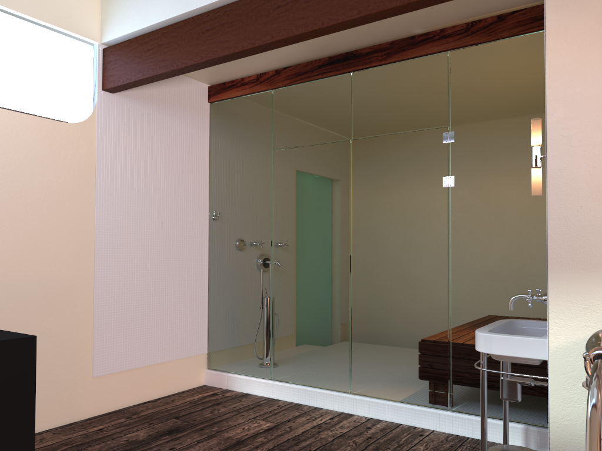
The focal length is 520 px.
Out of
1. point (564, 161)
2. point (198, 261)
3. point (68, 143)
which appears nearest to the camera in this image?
point (564, 161)

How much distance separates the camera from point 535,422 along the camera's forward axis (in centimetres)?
295

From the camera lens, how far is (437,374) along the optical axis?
3.26 m

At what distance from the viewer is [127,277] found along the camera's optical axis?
3687 millimetres

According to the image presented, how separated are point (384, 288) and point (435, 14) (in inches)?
68.0

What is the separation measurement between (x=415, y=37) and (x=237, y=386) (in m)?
2.88

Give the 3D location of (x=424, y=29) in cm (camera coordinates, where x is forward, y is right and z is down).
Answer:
(333, 79, -139)

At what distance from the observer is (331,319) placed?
3680mm

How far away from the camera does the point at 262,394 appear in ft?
13.1

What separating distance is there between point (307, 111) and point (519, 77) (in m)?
1.47

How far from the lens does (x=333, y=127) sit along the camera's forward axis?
12.2 feet

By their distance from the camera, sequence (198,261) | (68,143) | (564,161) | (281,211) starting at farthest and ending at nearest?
(198,261) → (281,211) → (68,143) → (564,161)

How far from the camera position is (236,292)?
4.18 metres

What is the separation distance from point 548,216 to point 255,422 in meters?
2.28

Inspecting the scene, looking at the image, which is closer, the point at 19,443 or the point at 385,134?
the point at 19,443

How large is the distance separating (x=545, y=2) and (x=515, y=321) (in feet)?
4.95

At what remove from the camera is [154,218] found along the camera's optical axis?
390 centimetres

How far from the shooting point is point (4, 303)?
3.00 metres

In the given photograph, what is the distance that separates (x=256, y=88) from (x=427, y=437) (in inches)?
111

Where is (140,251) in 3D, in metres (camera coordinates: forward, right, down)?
(3.78, -1.16, 0.03)

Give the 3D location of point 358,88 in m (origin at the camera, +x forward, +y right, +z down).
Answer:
(3.62, 0.40, -1.10)

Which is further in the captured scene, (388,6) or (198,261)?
(198,261)

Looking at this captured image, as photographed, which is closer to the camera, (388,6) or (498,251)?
(388,6)
